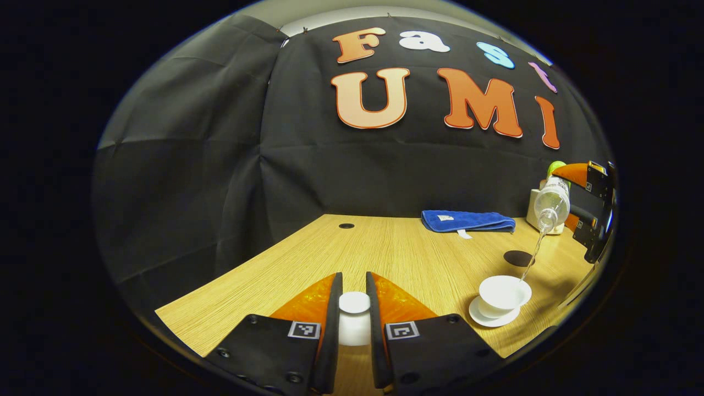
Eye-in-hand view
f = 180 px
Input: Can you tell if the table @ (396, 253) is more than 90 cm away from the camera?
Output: no
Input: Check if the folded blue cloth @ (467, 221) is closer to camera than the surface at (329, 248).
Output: no
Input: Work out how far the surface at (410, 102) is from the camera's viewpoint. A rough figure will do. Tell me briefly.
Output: Somewhere near 54 cm.
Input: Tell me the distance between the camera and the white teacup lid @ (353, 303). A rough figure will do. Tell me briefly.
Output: 10 cm.
